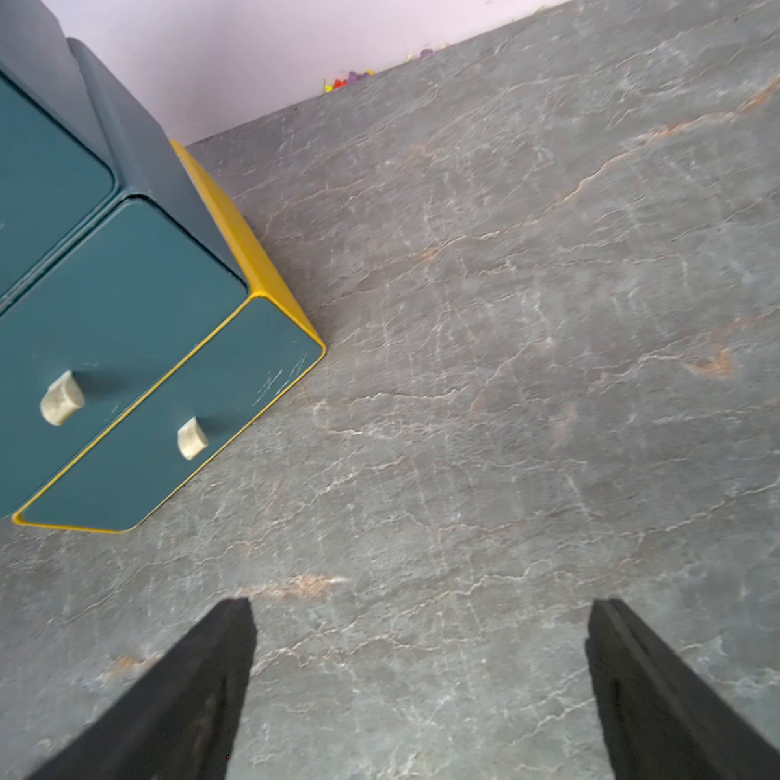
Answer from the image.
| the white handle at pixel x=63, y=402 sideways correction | Left 15.8 cm |
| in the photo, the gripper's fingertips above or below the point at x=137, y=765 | Above |
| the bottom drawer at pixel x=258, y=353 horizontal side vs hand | Left |
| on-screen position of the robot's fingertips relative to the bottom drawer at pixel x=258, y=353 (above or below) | Below |
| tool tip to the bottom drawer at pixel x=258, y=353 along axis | 17.9 cm |
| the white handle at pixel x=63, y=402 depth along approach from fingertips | 10.6 cm |
